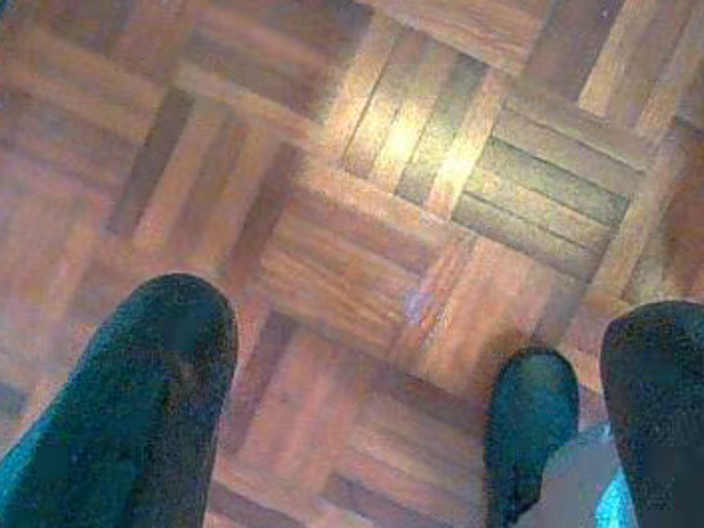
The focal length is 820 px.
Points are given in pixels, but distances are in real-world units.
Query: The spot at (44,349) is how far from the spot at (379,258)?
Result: 283 mm or so.
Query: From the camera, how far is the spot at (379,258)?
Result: 653 mm from the camera.
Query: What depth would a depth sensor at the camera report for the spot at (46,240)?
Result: Looks like 650 mm.
